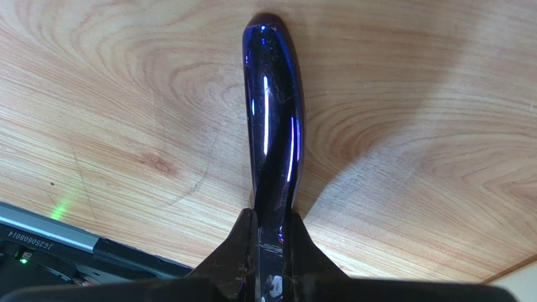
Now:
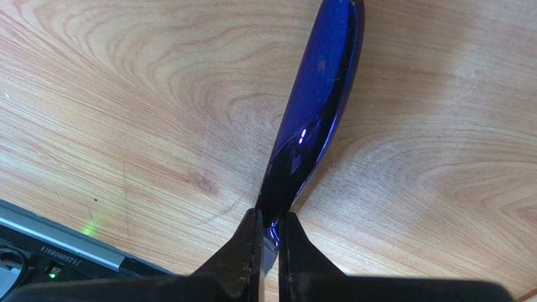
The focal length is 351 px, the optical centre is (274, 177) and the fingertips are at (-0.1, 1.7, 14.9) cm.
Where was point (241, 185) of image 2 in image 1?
[201, 165]
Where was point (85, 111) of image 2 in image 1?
[15, 89]
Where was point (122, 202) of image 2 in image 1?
[80, 185]
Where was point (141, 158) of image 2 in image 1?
[89, 139]
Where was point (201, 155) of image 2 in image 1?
[152, 135]
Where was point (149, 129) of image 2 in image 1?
[89, 108]
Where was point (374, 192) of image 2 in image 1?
[345, 170]
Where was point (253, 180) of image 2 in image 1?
[213, 160]
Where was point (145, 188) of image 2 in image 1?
[100, 170]
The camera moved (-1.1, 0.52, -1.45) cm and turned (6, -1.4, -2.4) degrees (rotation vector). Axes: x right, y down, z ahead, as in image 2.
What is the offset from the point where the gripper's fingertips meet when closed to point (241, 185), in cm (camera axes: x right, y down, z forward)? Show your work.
In image 1: (201, 165)
Lens distortion: small
With the camera's turn undone = (201, 165) rotated by (-6, 1.4, 2.4) degrees = (210, 199)
Shift in x = 210 − 241 = -31 px
Pixels from centre = 210 − 274 = -64 px
Depth = (focal length × move right − pixels from centre × move ahead) / shift = (351 × (-1.1) − (-64) × (-1.45)) / (-31) = (-386.1 − 92.8) / (-31) = -478.9 / (-31) = 15.4 cm
Right of the camera = (x − centre x) × depth / focal length = (241 − 274) × 15.4 / 351 = -1.4 cm
Down from the camera = (y − centre y) × depth / focal length = (185 − 177) × 15.4 / 351 = 0.4 cm
From the fingertips = (right, down, depth) − fingertips = (-1.4, 0.4, 15.4) − (-0.1, 1.7, 14.9) = (-1.3, -1.3, 0.5) cm
Between the fingers? maybe
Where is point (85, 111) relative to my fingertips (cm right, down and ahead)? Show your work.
In image 1: (15, 89)
Lens distortion: small
With the camera's turn undone = (15, 89) rotated by (-6, 1.4, 2.4) degrees = (36, 118)
Shift in x = 36 − 85 = -49 px
Pixels from centre = 36 − 274 = -238 px
Depth = (focal length × move right − pixels from centre × move ahead) / shift = (351 × (-1.1) − (-238) × (-1.45)) / (-49) = (-386.1 − 345.1) / (-49) = -731.2 / (-49) = 14.9 cm
Right of the camera = (x − centre x) × depth / focal length = (85 − 274) × 14.9 / 351 = -8.0 cm
Down from the camera = (y − centre y) × depth / focal length = (111 − 177) × 14.9 / 351 = -2.8 cm
From the fingertips = (right, down, depth) − fingertips = (-8.0, -2.8, 14.9) − (-0.1, 1.7, 14.9) = (-7.9, -4.5, 0.0) cm
Between the fingers? no
